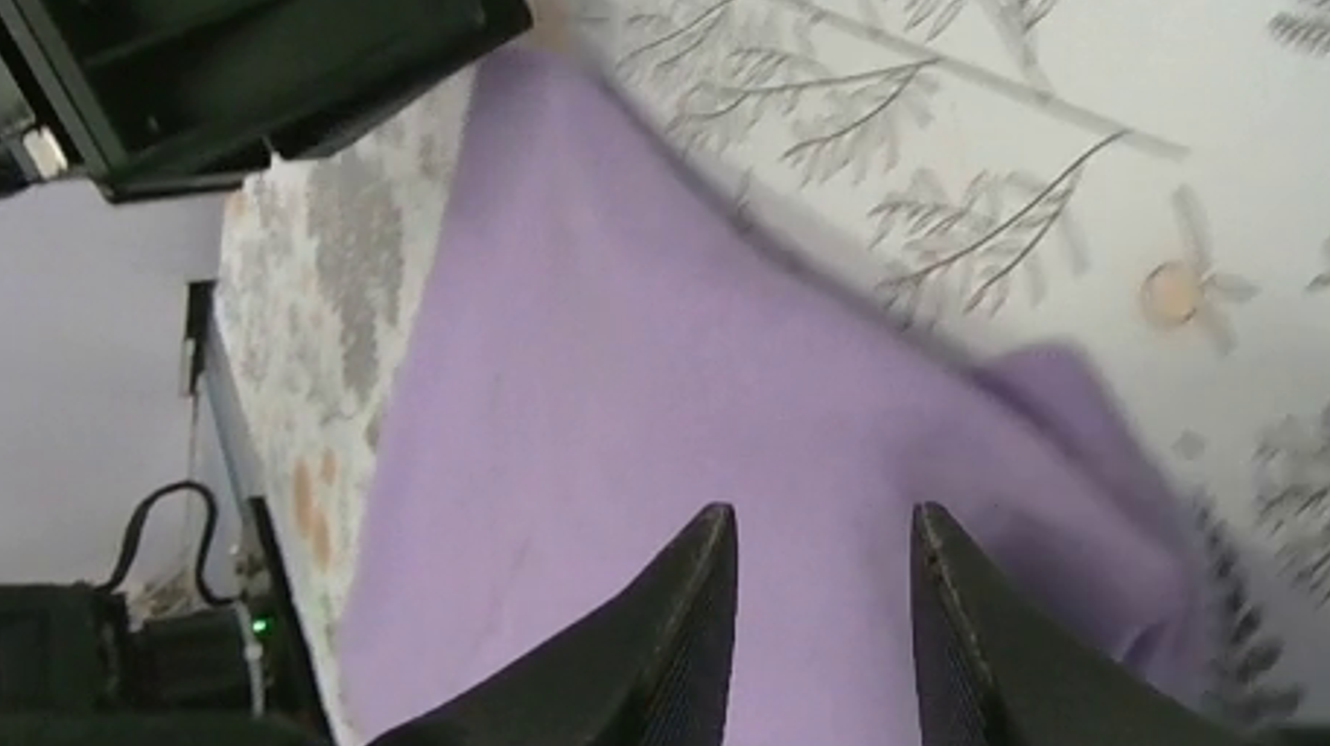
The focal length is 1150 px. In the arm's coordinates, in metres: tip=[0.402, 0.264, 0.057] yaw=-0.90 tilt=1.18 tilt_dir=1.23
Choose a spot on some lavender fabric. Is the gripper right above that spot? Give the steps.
Lavender fabric: at (619, 368)
Spot straight below the gripper: (1000, 514)
Gap right in the image ≈ -0.108 m
Gap up in the image ≈ 0.025 m
Image right, in the arm's axes = (cos(yaw), sin(yaw)) = (cos(-0.90), sin(-0.90)) = (0.622, -0.783)
Image up, in the arm's axes = (-sin(yaw), cos(yaw)) = (0.783, 0.622)
Move = gap right * image right + gap up * image up = -0.108 * (0.622, -0.783) + 0.025 * (0.783, 0.622) = (-0.048, 0.100) m
New position = tip + move = (0.402, 0.264) + (-0.048, 0.100) = (0.354, 0.364) m
Distance to move = sqrt((-0.048)^2 + 0.100^2) = 0.111 m
Lined up (within 0.02 m)? 0.111 >= 0.02, so no
